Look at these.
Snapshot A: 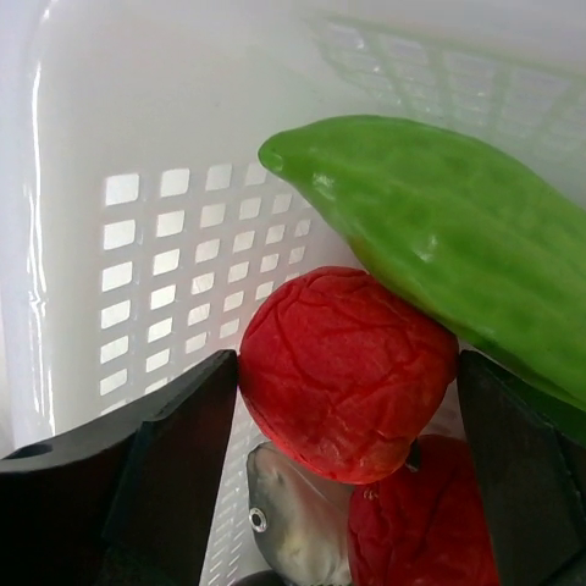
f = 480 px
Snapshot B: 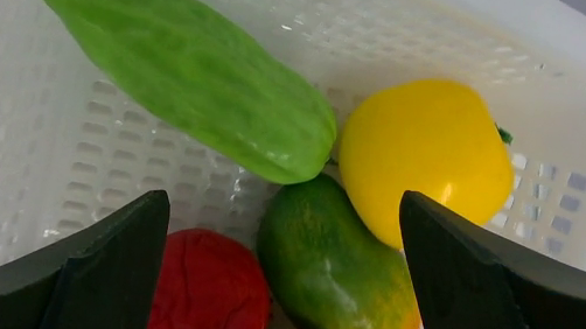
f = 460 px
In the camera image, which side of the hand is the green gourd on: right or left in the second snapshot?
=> left
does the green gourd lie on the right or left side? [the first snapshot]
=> right
